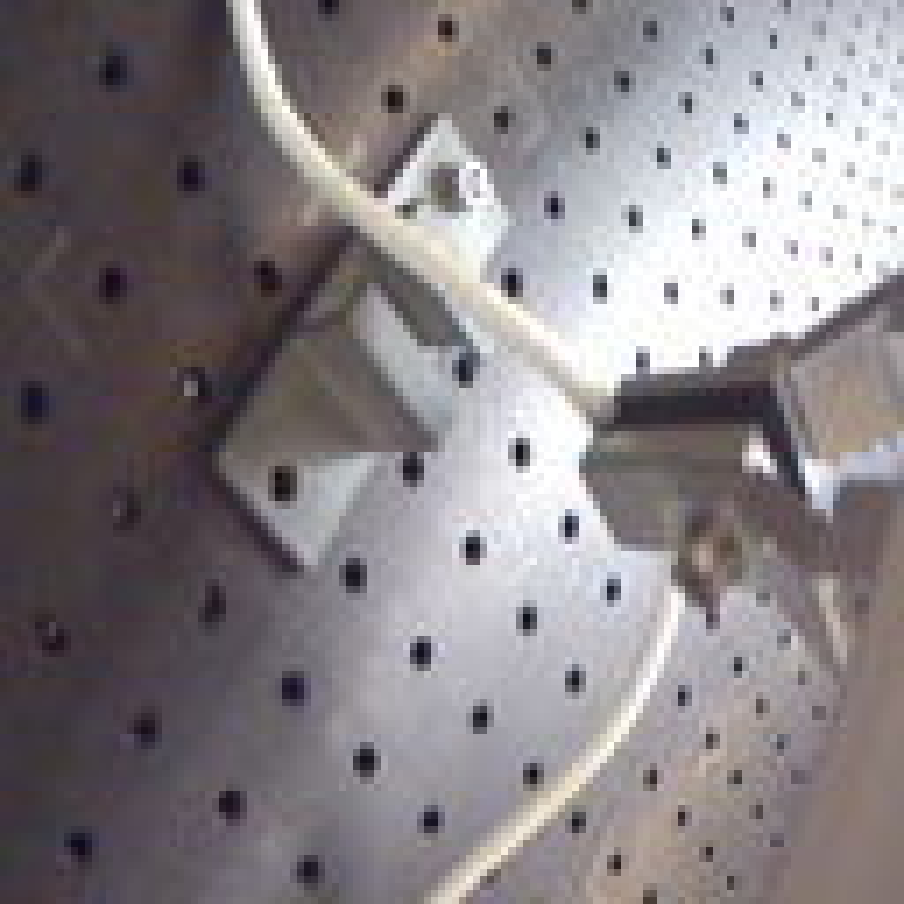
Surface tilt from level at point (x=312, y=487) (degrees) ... 2
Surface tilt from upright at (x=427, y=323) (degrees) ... 6
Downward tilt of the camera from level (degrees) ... 55
